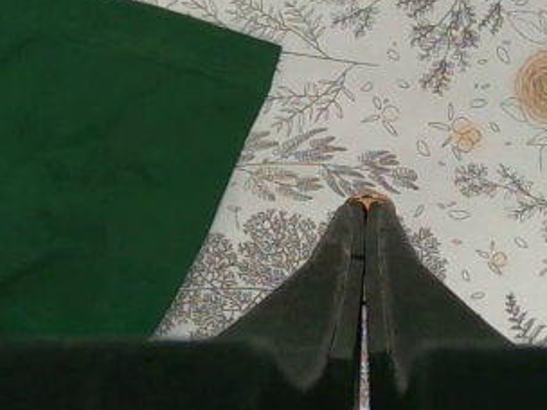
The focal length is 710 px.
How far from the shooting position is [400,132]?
35.0cm

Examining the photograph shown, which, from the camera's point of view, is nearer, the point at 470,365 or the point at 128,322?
the point at 470,365

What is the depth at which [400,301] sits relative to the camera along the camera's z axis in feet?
0.302

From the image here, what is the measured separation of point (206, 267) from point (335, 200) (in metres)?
0.072

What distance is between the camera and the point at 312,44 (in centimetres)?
34.4

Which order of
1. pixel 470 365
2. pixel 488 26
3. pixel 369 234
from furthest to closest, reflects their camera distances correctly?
pixel 488 26 > pixel 369 234 > pixel 470 365

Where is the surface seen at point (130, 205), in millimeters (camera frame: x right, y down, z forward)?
(-67, 0, 353)

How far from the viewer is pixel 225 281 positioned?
1.190 ft

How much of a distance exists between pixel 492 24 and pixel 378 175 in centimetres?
9.6

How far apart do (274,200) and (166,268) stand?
6.1 centimetres

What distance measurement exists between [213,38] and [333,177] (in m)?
0.090

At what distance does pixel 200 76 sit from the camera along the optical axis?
1.131 feet

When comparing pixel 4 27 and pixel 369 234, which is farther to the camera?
pixel 4 27

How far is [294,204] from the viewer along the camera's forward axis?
35.6 centimetres

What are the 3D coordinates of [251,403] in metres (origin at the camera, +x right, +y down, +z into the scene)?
(-0.001, 0.010, 0.037)

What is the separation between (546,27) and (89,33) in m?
0.226

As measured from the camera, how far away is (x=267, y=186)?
1.166 ft

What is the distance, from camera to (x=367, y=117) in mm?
349

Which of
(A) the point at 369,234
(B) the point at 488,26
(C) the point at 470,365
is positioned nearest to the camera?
(C) the point at 470,365

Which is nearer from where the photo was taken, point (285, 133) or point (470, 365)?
point (470, 365)

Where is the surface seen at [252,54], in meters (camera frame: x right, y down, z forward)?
(-0.010, -0.073, 0.343)

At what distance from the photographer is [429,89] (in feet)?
1.135
